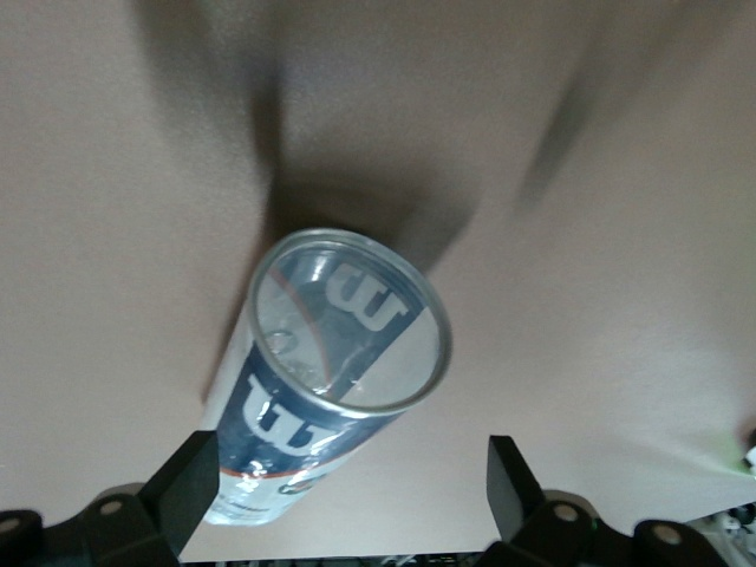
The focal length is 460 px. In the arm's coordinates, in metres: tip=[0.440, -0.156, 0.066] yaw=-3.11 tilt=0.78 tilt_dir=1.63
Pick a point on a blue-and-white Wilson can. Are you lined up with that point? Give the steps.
Blue-and-white Wilson can: at (339, 345)
Where the gripper would land, going straight down: (353, 392)
Gap right in the image ~ -0.005 m
Gap up in the image ~ 0.005 m
Image right, in the arm's axes = (cos(yaw), sin(yaw)) = (cos(-3.11), sin(-3.11)) = (-1.000, -0.032)
Image up, in the arm's axes = (-sin(yaw), cos(yaw)) = (0.032, -1.000)
Move = gap right * image right + gap up * image up = -0.005 * (-1.000, -0.032) + 0.005 * (0.032, -1.000) = (0.005, -0.005) m
Target = tip + move = (0.440, -0.156) + (0.005, -0.005) = (0.445, -0.161) m
Length of the move = sqrt(0.005**2 + (-0.005)**2) = 0.007 m
Lined up (within 0.02 m)? 0.007 < 0.02, so yes
